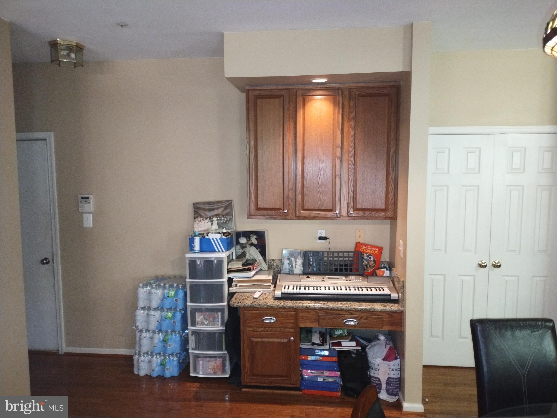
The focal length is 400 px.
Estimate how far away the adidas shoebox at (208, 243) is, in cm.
356.8
